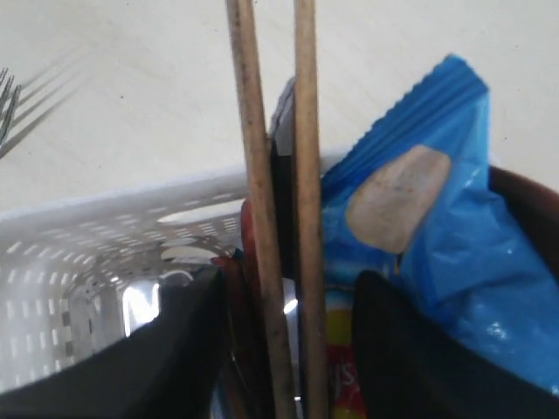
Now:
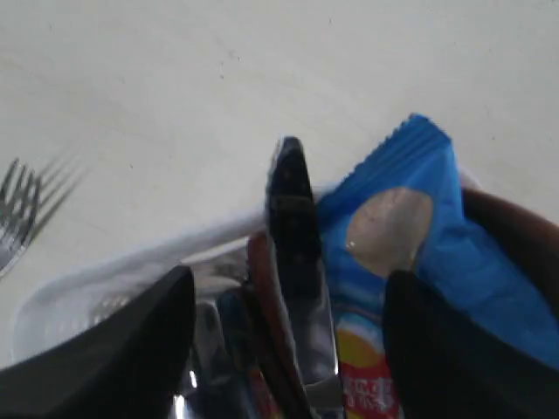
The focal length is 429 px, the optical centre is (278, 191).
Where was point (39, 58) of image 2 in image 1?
out of view
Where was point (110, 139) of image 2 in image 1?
[106, 62]
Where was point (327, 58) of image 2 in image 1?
[362, 19]
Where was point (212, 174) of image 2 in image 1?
[213, 122]
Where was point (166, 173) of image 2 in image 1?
[162, 112]
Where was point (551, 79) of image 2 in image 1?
out of view
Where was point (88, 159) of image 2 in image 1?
[77, 80]
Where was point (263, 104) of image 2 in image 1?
[282, 56]
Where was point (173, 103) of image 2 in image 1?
[183, 36]
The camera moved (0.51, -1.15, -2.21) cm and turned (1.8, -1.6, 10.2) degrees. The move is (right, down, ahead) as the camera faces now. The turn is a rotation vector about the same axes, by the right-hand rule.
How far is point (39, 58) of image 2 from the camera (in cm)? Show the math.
Match in image 1: out of view, so can't triangulate
Estimated depth ≈ 23.7 cm
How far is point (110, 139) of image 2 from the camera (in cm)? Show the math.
Match in image 1: (106, 62)
Lens distortion: small
Corrected for the turn = (106, 62) rotated by (-1.8, 1.6, -10.2) degrees = (102, 109)
Parallax in y = 109 - 139 = -30 px
Pixels from centre = 109 - 191 = -82 px
Depth = (focal length * move down - pixels from centre * move ahead) / parallax = (429 * (-1.15) - (-82) * (-2.21)) / (-30) = (-493.35 - 181.22) / (-30) = -674.57 / (-30) = 22.5 cm
